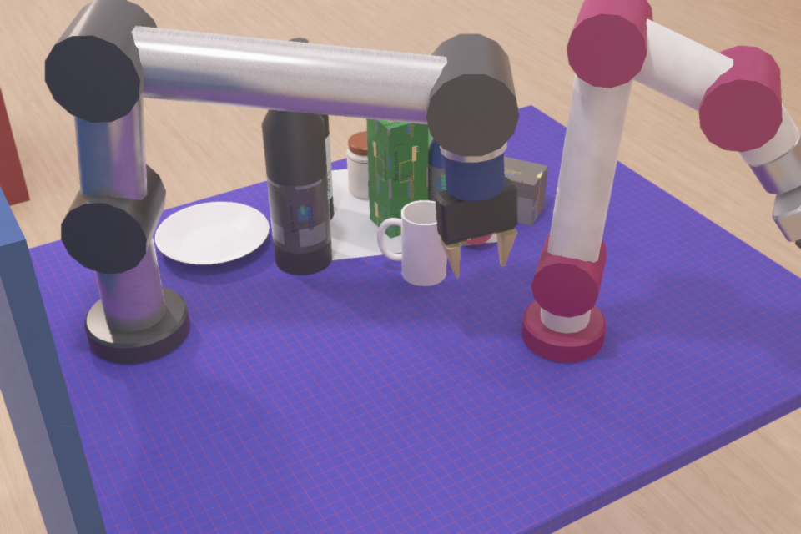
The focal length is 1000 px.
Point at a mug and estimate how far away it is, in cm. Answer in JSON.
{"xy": [417, 244], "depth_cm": 143.3}
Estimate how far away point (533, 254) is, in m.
1.537
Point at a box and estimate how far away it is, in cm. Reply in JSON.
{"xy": [395, 168], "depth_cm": 150.9}
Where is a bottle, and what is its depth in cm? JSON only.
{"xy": [298, 190], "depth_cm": 141.2}
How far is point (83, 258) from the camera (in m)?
1.247
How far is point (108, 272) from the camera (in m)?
1.260
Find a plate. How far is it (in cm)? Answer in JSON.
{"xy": [212, 233], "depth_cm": 158.7}
